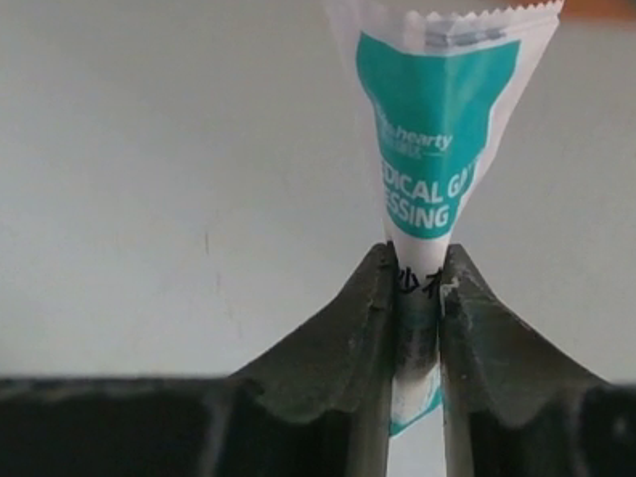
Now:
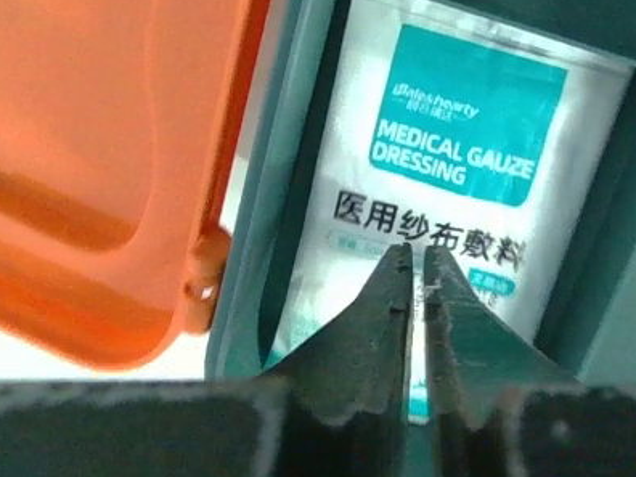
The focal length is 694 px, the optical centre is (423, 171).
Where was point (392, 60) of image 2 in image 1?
out of view
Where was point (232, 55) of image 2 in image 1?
out of view
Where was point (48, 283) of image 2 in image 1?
out of view
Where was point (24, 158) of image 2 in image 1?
out of view
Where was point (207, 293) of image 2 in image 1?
out of view
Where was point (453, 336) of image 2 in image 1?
on the gripper
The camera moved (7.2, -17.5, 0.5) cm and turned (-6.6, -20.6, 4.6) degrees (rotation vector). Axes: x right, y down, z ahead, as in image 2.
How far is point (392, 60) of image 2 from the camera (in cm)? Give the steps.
Same point in image 1: out of view, so can't triangulate
Depth by eye ≈ 14.1 cm
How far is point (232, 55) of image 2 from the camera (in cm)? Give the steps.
Same point in image 1: out of view, so can't triangulate
Depth by eye ≈ 13.5 cm
